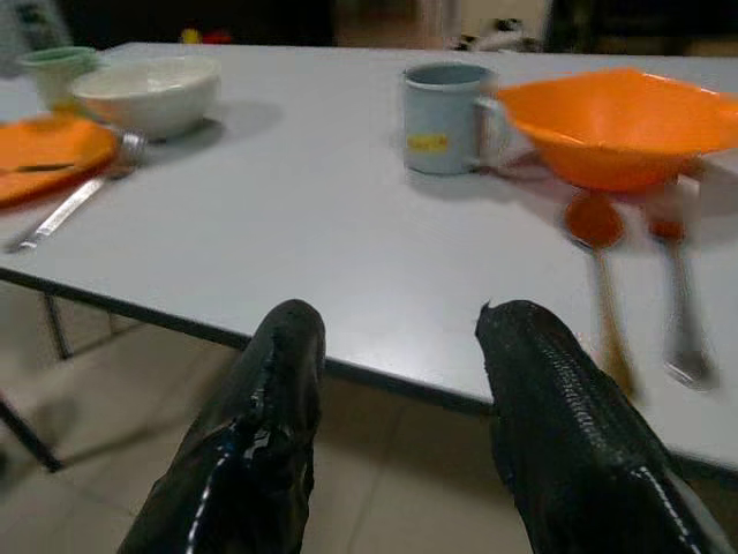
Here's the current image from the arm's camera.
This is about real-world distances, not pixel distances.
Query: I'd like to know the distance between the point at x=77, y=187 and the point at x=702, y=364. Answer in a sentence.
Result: The Euclidean distance from the point at x=77, y=187 to the point at x=702, y=364 measures 0.506 m.
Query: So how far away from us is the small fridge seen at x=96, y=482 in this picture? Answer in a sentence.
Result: There isn't a small fridge in this view.
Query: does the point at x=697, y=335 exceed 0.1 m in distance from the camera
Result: Yes.
